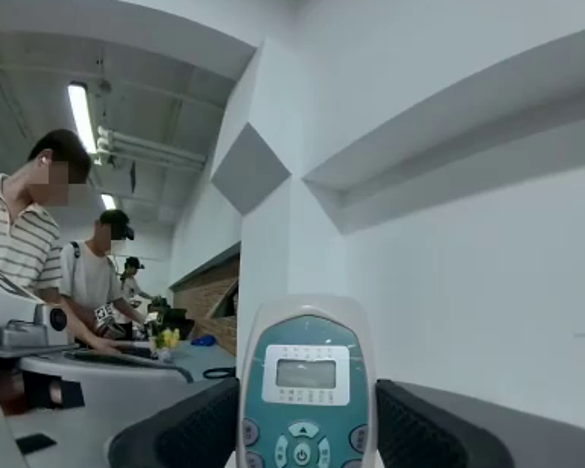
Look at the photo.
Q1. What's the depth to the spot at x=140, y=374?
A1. approx. 10.1 centimetres

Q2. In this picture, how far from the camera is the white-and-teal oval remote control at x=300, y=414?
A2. approx. 6.9 centimetres

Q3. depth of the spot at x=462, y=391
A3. approx. 32.1 centimetres

